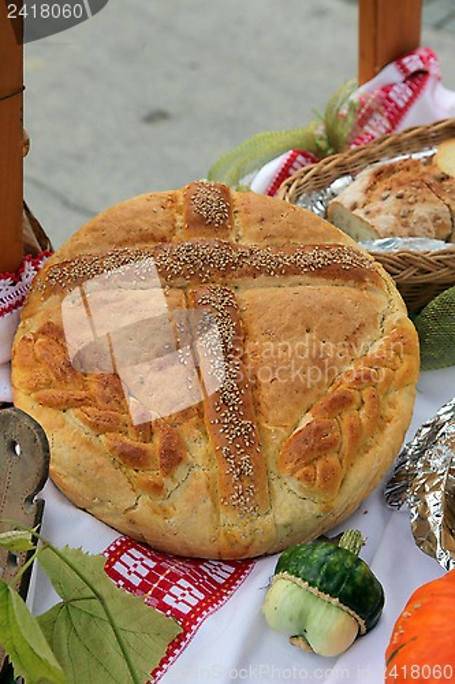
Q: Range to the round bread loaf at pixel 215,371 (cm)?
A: 122.4 centimeters.
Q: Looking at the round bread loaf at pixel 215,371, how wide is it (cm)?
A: 34.0 centimeters.
